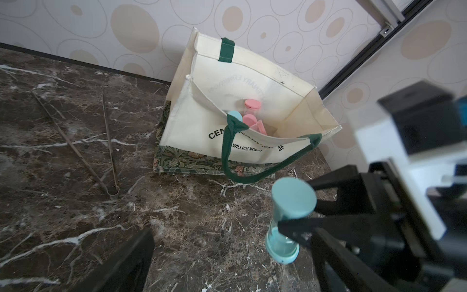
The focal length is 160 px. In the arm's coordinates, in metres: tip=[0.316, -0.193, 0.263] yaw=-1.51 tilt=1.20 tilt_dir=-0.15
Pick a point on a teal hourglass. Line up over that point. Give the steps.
Teal hourglass: at (293, 197)
Where the gripper would land: (159, 270)
Offset right in the image ≈ 0.079 m
Offset up in the image ≈ 0.044 m
Image right, in the arm's axes = (cos(yaw), sin(yaw)) = (cos(-1.51), sin(-1.51)) = (0.061, -0.998)
Image up, in the arm's axes = (-sin(yaw), cos(yaw)) = (0.998, 0.061)
Move = offset right × image right + offset up × image up = 0.079 × (0.061, -0.998) + 0.044 × (0.998, 0.061) = (0.049, -0.076) m
Target = tip + move = (0.316, -0.193) + (0.049, -0.076) = (0.365, -0.269) m
Length of the move = √(0.049² + (-0.076)²) = 0.090 m
Lined up before moving (within 0.02 m)? 0.090 ≥ 0.02, so no
